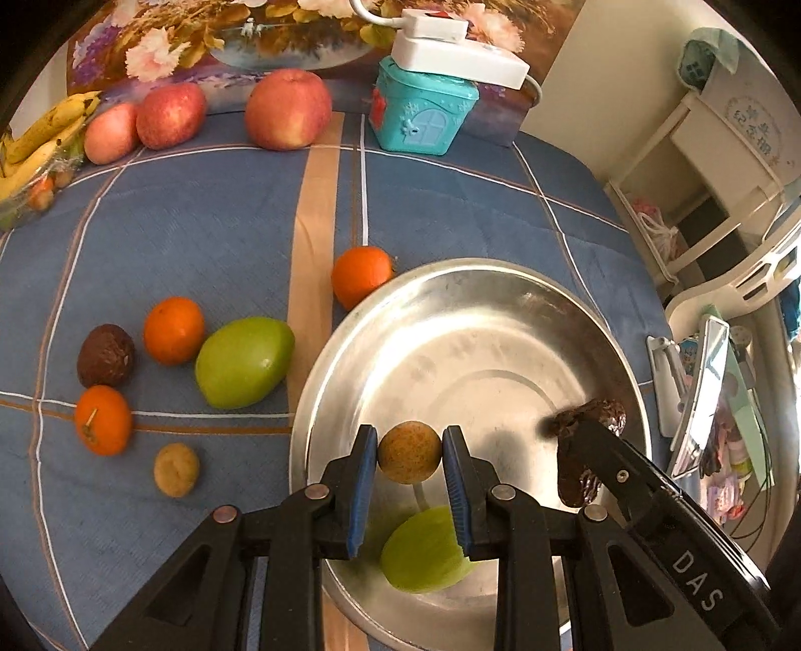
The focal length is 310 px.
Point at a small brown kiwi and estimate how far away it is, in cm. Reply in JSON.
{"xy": [410, 450], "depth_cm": 11.0}
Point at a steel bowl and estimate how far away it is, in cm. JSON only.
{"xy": [485, 346], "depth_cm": 18.9}
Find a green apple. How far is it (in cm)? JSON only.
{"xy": [243, 360], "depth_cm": 11.9}
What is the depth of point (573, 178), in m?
0.344
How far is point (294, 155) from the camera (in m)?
0.202
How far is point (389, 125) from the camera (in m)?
0.216
